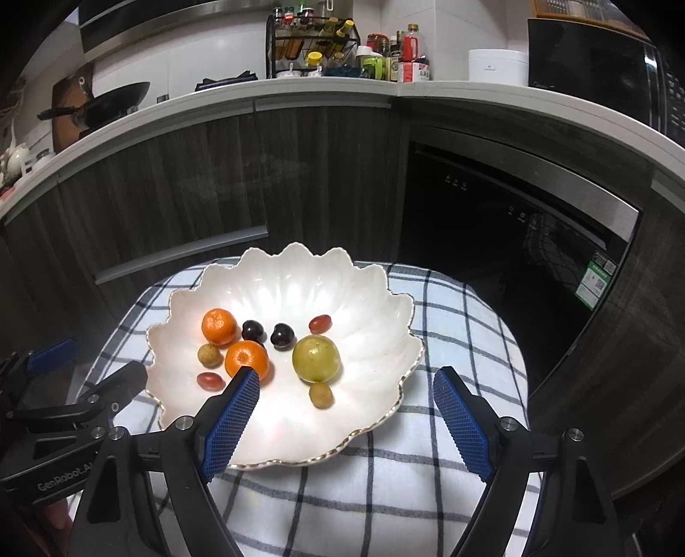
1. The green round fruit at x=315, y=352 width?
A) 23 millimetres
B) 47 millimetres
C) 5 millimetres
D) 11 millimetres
B) 47 millimetres
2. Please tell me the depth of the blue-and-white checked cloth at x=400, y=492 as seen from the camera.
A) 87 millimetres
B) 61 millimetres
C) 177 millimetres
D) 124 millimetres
C) 177 millimetres
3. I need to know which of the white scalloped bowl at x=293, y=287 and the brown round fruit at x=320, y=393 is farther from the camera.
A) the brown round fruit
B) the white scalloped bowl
B) the white scalloped bowl
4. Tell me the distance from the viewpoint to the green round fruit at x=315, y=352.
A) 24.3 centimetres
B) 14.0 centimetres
A) 24.3 centimetres
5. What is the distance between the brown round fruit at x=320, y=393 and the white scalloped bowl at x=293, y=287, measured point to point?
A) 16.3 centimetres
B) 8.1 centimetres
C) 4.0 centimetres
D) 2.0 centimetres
A) 16.3 centimetres
